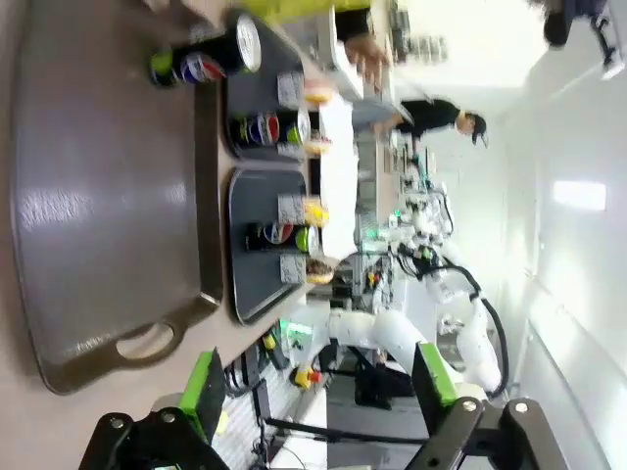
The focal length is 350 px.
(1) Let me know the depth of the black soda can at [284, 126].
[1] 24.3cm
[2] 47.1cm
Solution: [2] 47.1cm
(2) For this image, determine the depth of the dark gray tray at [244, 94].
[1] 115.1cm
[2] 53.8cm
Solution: [2] 53.8cm
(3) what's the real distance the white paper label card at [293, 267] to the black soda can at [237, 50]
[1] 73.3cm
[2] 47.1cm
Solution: [2] 47.1cm
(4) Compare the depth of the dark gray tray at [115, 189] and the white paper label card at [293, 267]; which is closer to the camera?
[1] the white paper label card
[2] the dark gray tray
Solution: [2] the dark gray tray
